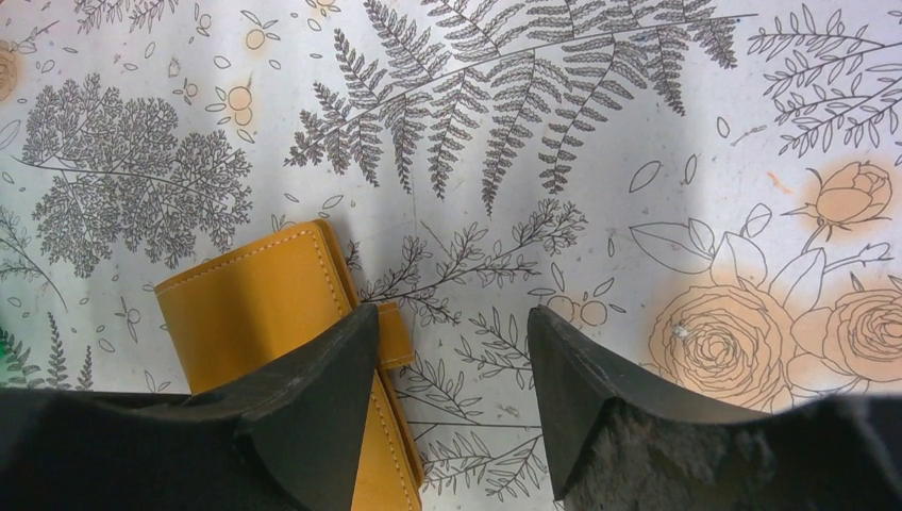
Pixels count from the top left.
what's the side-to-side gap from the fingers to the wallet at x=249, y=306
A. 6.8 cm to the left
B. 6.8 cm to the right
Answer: A. 6.8 cm to the left
